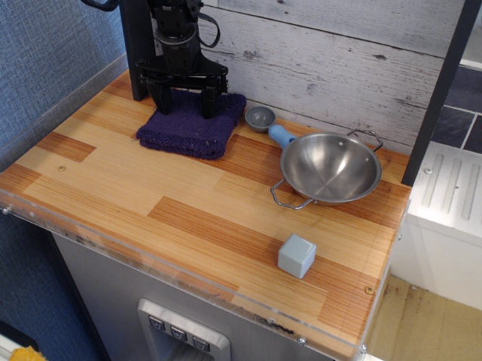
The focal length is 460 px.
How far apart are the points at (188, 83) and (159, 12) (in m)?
0.097
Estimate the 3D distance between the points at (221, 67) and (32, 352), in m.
0.343
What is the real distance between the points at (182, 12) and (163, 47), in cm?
4.8
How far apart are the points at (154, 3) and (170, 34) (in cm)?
3.4
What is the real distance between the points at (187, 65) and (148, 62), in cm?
5.3
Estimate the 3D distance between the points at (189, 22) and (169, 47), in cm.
3.2
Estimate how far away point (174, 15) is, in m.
0.443
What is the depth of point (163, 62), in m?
0.514
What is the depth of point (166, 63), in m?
0.495
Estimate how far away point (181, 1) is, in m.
0.445
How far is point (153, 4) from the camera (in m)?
0.454
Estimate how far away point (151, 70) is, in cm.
51.1
